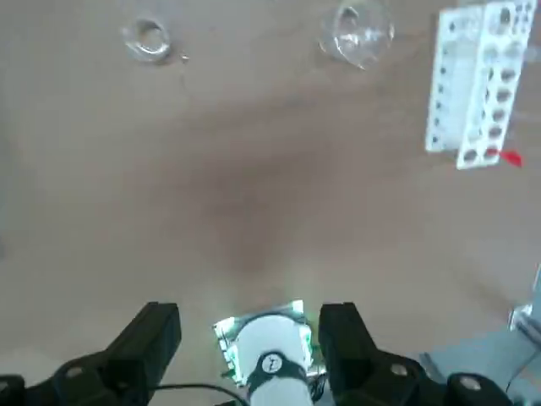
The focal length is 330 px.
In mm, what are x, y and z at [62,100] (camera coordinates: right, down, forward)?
(-302, -153, 466)

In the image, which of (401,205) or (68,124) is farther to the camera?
(401,205)

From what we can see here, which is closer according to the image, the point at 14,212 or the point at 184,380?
the point at 14,212

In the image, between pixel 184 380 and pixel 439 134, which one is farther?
pixel 184 380

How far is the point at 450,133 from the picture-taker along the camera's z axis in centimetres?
55.6

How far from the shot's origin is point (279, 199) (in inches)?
23.26

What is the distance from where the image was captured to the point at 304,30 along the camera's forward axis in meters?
0.475

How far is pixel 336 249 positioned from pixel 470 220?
0.292 meters

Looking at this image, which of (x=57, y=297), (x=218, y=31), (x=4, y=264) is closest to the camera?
(x=218, y=31)

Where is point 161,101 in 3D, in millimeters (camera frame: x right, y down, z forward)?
(-167, -157, 488)

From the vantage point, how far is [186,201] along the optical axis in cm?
56.6

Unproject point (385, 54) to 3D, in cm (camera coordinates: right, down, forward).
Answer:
(17.5, -23.8, 50.8)

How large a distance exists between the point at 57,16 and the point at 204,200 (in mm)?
322

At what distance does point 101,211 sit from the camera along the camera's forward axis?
549 millimetres

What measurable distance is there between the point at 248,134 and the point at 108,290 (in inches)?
15.79

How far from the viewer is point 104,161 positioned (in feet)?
1.684

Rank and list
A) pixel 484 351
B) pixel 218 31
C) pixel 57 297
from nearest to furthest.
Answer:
pixel 218 31, pixel 57 297, pixel 484 351

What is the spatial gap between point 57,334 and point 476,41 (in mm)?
878

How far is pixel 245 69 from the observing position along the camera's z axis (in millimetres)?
486

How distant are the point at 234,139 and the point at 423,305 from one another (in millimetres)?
599

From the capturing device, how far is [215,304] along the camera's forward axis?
677 mm

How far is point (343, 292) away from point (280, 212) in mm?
253

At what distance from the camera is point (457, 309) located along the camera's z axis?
2.635 ft
